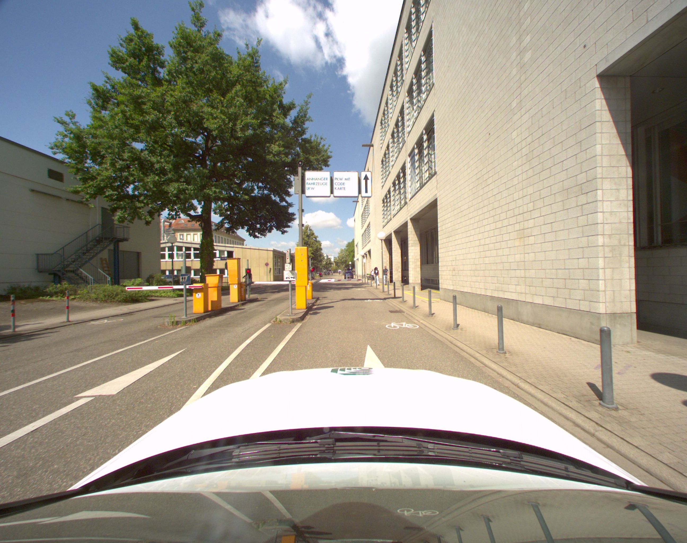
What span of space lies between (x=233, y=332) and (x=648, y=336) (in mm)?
8749

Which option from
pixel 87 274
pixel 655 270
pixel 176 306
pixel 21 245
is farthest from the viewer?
pixel 87 274

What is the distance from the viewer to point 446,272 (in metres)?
11.3

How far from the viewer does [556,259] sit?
18.1 ft

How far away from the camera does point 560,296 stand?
5.44 metres

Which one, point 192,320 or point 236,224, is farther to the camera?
point 236,224

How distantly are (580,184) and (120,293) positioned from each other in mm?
18031

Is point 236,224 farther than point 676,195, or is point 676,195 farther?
point 236,224

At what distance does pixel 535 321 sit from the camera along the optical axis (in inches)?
242

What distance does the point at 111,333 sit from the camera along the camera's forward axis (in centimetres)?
687

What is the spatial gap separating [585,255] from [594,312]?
1.06m

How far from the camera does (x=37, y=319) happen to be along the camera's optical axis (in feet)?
29.9

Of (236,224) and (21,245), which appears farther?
(236,224)

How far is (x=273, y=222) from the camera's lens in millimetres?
23919

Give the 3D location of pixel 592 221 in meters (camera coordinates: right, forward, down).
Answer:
(4.48, 4.72, -0.87)

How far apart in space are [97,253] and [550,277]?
85.2 feet

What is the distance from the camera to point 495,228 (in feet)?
25.1

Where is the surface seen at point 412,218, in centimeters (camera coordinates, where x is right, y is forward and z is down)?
(424, 1695, -334)

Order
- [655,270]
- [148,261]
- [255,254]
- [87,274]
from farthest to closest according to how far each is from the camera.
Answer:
[255,254]
[148,261]
[87,274]
[655,270]

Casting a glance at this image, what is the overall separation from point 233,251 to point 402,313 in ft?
112

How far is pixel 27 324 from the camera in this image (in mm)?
8168

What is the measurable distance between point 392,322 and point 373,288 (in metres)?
13.9

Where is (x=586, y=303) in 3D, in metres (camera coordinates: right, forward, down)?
(4.52, 4.87, 0.62)
